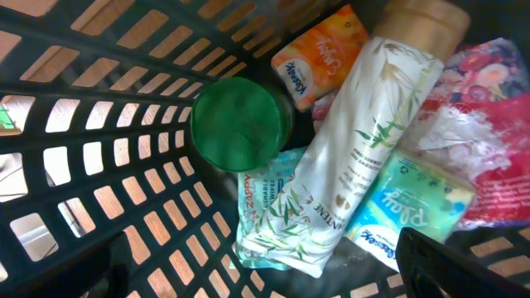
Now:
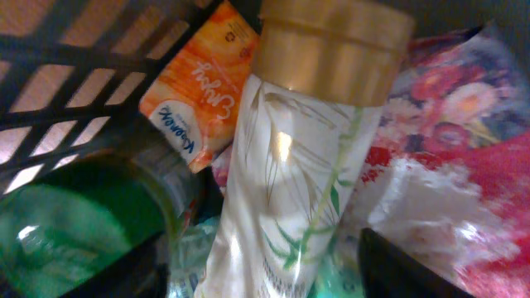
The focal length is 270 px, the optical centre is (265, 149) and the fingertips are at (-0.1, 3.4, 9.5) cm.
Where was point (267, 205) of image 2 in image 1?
[369, 108]
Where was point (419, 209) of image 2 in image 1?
[452, 134]
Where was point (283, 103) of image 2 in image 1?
[396, 48]
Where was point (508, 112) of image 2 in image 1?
[514, 81]
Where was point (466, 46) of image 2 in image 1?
[494, 42]
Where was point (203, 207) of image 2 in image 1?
[290, 141]
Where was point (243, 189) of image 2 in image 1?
[345, 109]
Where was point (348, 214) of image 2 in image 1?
[406, 136]
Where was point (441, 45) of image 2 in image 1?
[480, 43]
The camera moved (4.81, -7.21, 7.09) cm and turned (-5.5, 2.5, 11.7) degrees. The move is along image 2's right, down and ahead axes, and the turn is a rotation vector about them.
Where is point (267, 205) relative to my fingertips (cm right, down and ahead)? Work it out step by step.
In image 1: (369, 108)
Lens distortion: small
Without the rotation = (369, 108) rotated by (5.5, -2.5, -11.7) degrees = (345, 63)
Shift in y = 63 - 205 = -142 px
Pixels from centre = 63 - 149 = -86 px
Depth = (focal length * move down - pixels from centre * move ahead) / shift = (270 * (-7.21) - (-86) * 7.09) / (-142) = (-1946.7 - (-609.74)) / (-142) = -1336.96 / (-142) = 9.4 cm
Right of the camera = (x - centre x) * depth / focal length = (267 - 265) * 9.4 / 270 = 0.1 cm
Down from the camera = (y - centre y) * depth / focal length = (205 - 149) * 9.4 / 270 = 1.9 cm
Offset = (right, down, depth) - fingertips = (0.1, 1.9, 9.4) - (-0.1, 3.4, 9.5) = (0.2, -1.5, -0.1) cm
Would the fingertips close on that exact spot? maybe
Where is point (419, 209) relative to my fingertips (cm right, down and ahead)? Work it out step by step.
In image 1: (452, 134)
Lens distortion: small
Without the rotation = (452, 134) rotated by (5.5, -2.5, -11.7) degrees = (429, 73)
Shift in y = 73 - 209 = -136 px
Pixels from centre = 73 - 149 = -76 px
Depth = (focal length * move down - pixels from centre * move ahead) / shift = (270 * (-7.21) - (-76) * 7.09) / (-136) = (-1946.7 - (-538.84)) / (-136) = -1407.86 / (-136) = 10.4 cm
Right of the camera = (x - centre x) * depth / focal length = (419 - 265) * 10.4 / 270 = 5.9 cm
Down from the camera = (y - centre y) * depth / focal length = (209 - 149) * 10.4 / 270 = 2.3 cm
Offset = (right, down, depth) - fingertips = (5.9, 2.3, 10.4) - (-0.1, 3.4, 9.5) = (6.0, -1.1, 0.9) cm
Would the fingertips close on that exact spot? no
